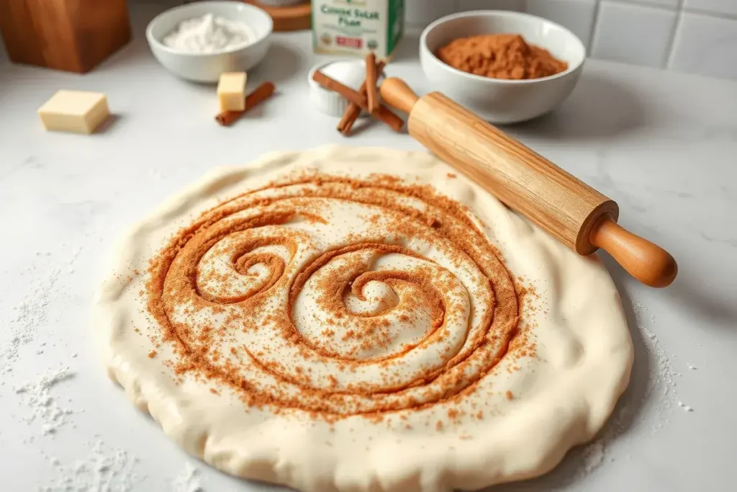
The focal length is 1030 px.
How wide does the wooden rolling pin at (527, 181) measure? A rough figure will do. Write numbers in words.
five centimetres

Is the bundle of cinnamon sticks at (361, 97)'s width bigger than 15 centimetres?
no

What's the distance to the cinnamon stick at (359, 100) from the camera position? A rough figure will do. Write numbers in words.
one hundred six centimetres

What's the real length of the wooden rolling pin at (527, 181), longest dimension? A rough figure will do. Write numbers in words.
thirty-one centimetres

The white ceramic bowl at (502, 90) — how long is it? A rough figure will do. Write numbers in words.
sixteen centimetres

Give me the range from the camera to the wooden rolling pin at (527, 181). A rough figure will do. Write numbers in words.
ninety-one centimetres

